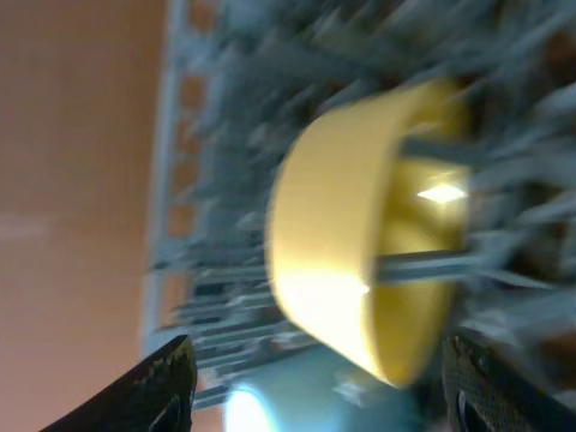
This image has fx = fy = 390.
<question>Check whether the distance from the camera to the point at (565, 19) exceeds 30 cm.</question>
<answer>no</answer>
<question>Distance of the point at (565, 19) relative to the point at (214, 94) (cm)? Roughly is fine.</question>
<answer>It's about 27 cm.</answer>
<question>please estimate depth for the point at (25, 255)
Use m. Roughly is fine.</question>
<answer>Looks like 0.45 m.</answer>
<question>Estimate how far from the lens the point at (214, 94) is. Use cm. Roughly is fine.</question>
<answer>About 36 cm.</answer>
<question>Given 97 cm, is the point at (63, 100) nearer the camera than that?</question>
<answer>yes</answer>
